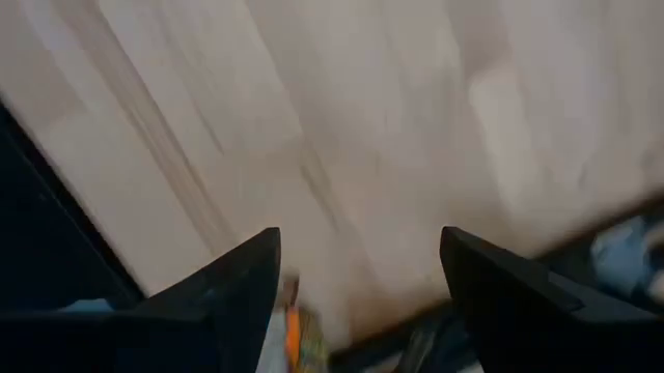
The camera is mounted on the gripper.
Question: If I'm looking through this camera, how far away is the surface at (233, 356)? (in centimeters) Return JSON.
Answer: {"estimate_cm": 6.9}

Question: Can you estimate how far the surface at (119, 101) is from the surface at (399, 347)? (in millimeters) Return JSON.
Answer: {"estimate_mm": 324}

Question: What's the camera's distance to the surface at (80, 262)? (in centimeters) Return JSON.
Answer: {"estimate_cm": 27.9}

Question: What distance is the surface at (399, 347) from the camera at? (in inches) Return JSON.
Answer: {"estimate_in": 12.6}

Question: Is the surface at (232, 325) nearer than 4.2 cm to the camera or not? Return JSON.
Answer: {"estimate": false}

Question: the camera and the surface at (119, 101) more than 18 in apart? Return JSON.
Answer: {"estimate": false}

